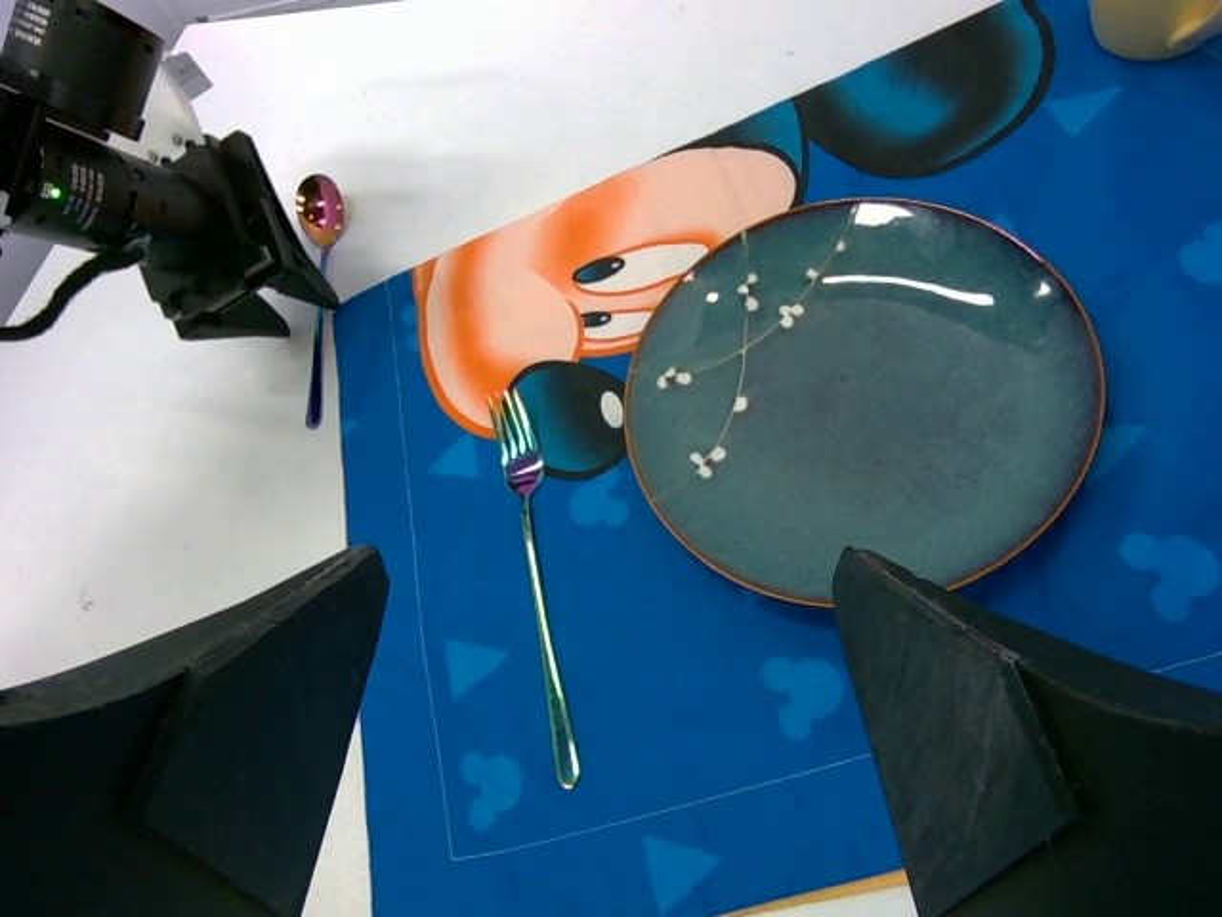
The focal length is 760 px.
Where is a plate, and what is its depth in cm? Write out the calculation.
Location: (879, 402)
Edges: (625, 434), (1101, 363)
Span in the image = sqrt((1101 - 625)^2 + (434 - 363)^2) = 481 px
Real span: about 21.1 cm
Depth = focal length * real span / span in the image = 760 * 21.1 / 481 = 33.3 cm
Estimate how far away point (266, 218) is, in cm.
44.6
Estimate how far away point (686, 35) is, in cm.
52.0
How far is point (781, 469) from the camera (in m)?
0.362
